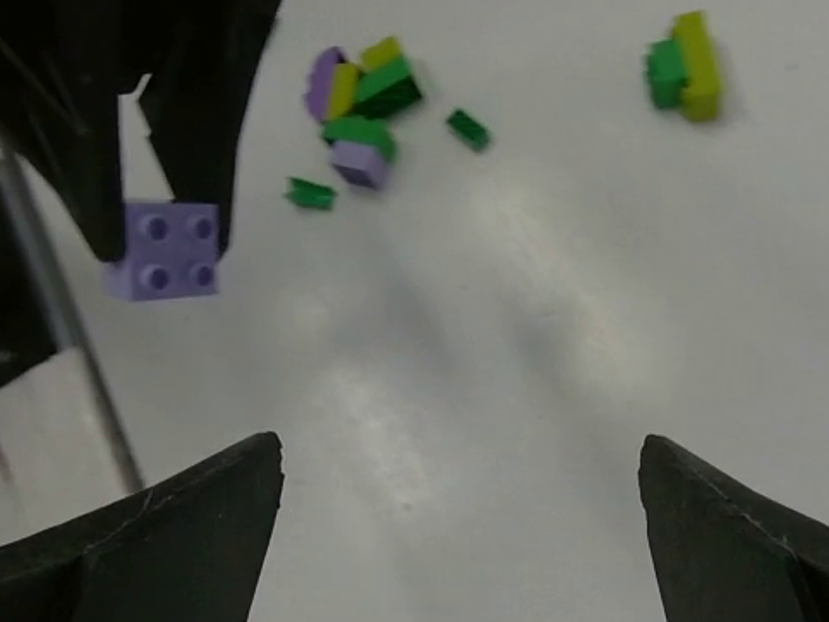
Is the green brick at column 387, row 90 positioned less than 30cm from the arm's fingertips? Yes or no?
No
Along the line the hand is pointing, how far ahead of the fingertips does the yellow-green lego at column 383, row 52 lie? [centimeters]
41.5cm.
The yellow-green brick at column 699, row 52 right of the gripper? Yes or no?
Yes
